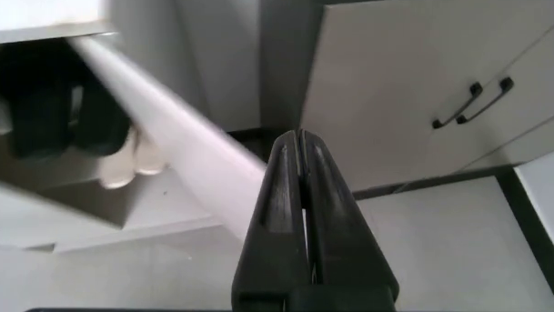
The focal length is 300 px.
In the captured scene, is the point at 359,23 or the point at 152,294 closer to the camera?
the point at 359,23

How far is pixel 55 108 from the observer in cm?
47.2

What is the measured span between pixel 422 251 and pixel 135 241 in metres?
1.008

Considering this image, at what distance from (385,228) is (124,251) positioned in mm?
918

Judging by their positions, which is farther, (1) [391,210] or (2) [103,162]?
(1) [391,210]

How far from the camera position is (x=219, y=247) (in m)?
1.042

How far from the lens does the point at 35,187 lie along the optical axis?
2.103ft

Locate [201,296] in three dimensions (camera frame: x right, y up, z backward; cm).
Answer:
(-25.1, -46.9, -99.3)

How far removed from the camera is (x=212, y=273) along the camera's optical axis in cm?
101.7

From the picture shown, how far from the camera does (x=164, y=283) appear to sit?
999 millimetres

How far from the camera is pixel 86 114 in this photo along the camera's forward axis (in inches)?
18.70

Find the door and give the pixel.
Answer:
(179,130)

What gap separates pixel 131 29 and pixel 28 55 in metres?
0.303

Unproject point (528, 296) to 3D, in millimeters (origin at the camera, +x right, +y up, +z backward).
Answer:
(879, -494, -1039)

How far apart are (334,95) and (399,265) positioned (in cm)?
86.5

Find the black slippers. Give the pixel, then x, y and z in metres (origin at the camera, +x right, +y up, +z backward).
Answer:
(43,112), at (-0.365, 0.068, -0.466)

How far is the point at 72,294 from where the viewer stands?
969 mm

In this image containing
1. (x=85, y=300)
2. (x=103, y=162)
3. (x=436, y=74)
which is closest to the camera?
(x=436, y=74)

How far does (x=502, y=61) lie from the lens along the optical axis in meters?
0.425
